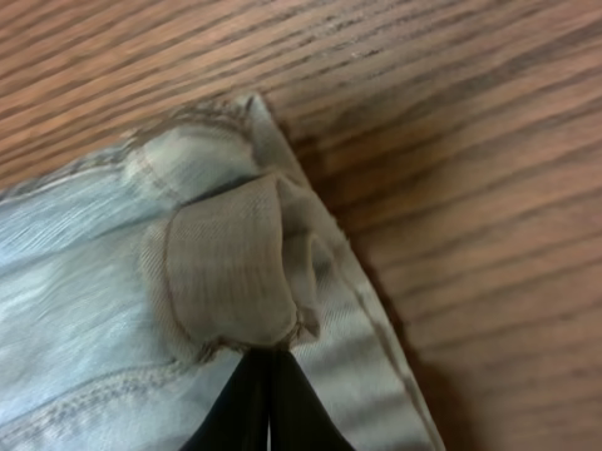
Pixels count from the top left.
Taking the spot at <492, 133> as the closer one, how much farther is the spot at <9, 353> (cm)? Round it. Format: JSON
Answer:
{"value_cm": 2}
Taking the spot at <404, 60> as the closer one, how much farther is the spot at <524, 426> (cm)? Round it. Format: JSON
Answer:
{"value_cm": 2}
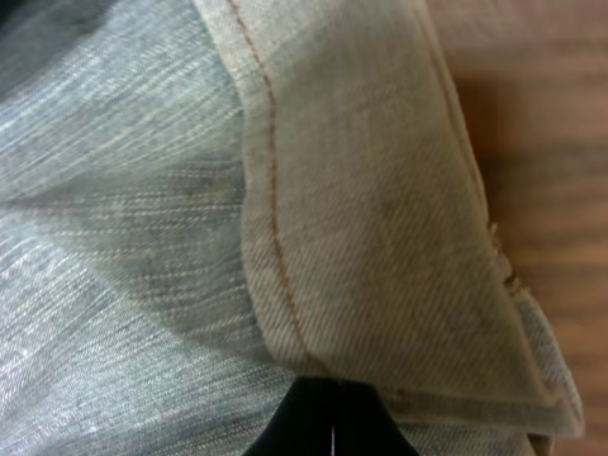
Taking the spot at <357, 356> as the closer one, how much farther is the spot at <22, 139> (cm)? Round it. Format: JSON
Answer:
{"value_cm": 2}
